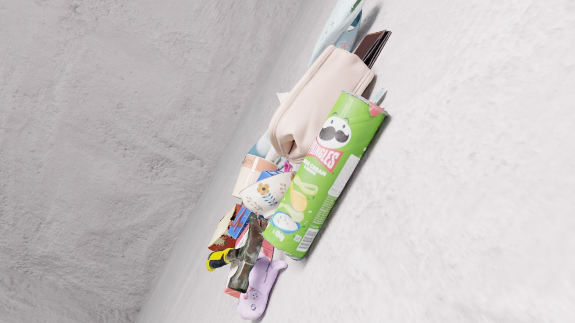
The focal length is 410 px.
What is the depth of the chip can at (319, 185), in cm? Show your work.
Opposite edges: (366, 99), (278, 249)
Real span parallel to the image plane ~ 24.1 cm
Span in pixels = sqrt((366 - 278)**2 + (249 - 99)**2) = 174 px
Distance = focal length * real span / span in pixels = 410 * 24.1 / 174 = 56.8 cm
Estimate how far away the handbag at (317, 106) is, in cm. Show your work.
Opposite edges: (357, 55), (274, 149)
Real span parallel to the image plane ~ 22.2 cm
Span in pixels = sqrt((357 - 274)**2 + (149 - 55)**2) = 125 px
Distance = focal length * real span / span in pixels = 410 * 22.2 / 125 = 72.8 cm
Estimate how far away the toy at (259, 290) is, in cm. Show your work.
Opposite edges: (273, 260), (244, 319)
Real span parallel to the image plane ~ 10.5 cm
Span in pixels = sqrt((273 - 244)**2 + (319 - 260)**2) = 66 px
Distance = focal length * real span / span in pixels = 410 * 10.5 / 66 = 65.2 cm
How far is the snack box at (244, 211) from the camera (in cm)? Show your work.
Opposite edges: (277, 169), (232, 236)
Real span parallel to the image plane ~ 17.1 cm
Span in pixels = sqrt((277 - 232)**2 + (236 - 169)**2) = 81 px
Distance = focal length * real span / span in pixels = 410 * 17.1 / 81 = 86.6 cm
